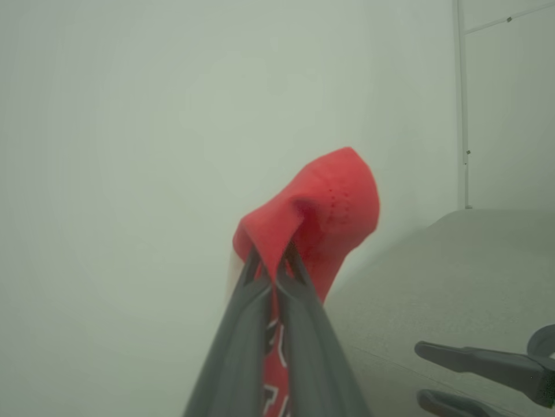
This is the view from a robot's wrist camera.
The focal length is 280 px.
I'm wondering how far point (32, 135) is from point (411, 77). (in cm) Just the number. 117.7
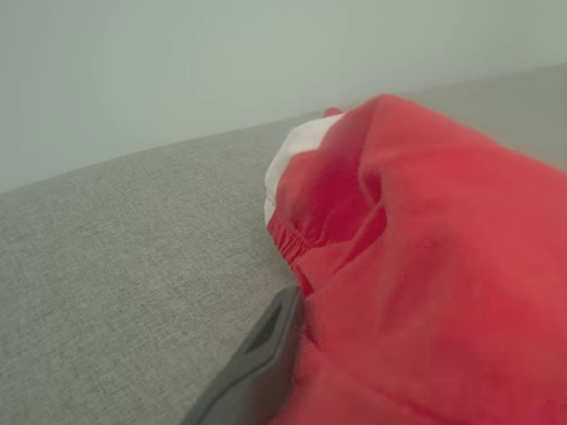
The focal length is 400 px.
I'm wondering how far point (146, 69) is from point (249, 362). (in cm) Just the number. 41.9
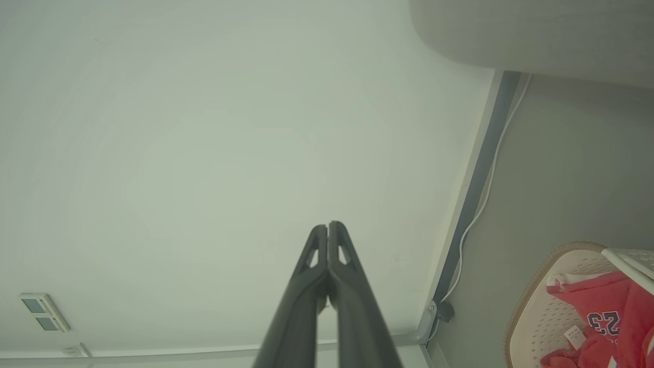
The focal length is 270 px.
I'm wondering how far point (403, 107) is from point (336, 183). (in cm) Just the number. 24.3
